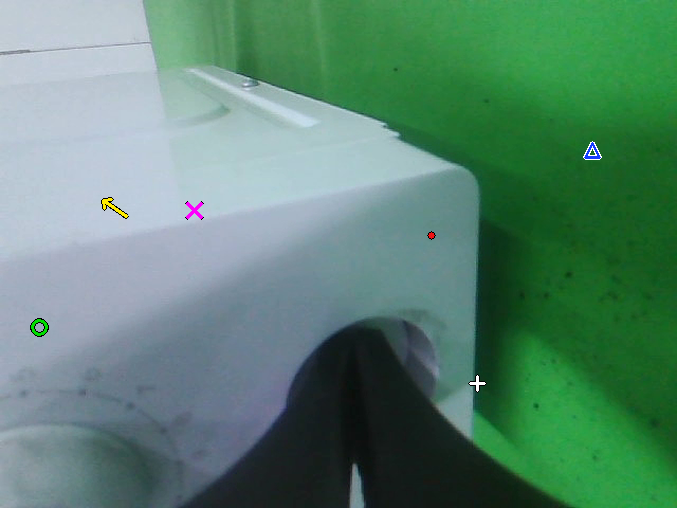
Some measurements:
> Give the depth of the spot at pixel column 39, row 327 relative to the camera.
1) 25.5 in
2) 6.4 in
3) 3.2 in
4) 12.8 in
3
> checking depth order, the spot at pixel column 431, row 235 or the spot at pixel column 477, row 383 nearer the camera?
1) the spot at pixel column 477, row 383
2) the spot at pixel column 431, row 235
2
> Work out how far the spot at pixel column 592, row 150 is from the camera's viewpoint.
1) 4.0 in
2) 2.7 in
1
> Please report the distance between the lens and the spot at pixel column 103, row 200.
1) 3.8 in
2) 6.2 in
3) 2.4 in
1
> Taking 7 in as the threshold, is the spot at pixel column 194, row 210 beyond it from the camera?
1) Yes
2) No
2
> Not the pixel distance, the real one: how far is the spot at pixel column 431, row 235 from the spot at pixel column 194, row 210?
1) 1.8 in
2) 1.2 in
1
